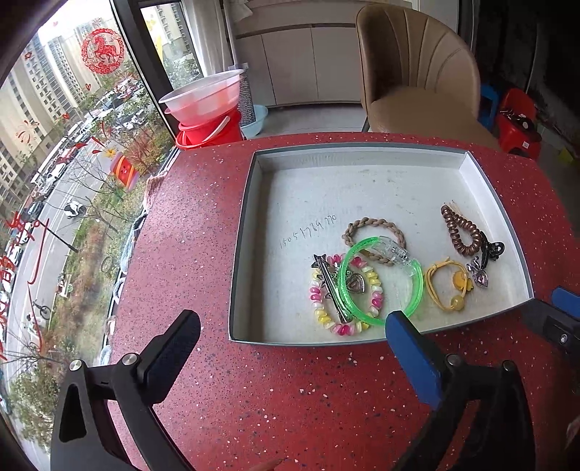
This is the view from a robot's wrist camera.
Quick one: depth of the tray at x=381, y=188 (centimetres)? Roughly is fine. The depth is 23 centimetres.
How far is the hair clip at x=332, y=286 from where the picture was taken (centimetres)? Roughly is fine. It's 18 centimetres away.
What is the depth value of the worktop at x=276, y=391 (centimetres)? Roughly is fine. 16 centimetres.
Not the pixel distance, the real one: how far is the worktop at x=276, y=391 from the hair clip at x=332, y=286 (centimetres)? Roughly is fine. Roughly 10 centimetres in a straight line.
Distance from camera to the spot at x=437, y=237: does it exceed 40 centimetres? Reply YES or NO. NO.
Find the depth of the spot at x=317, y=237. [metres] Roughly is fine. Maybe 0.22 metres.
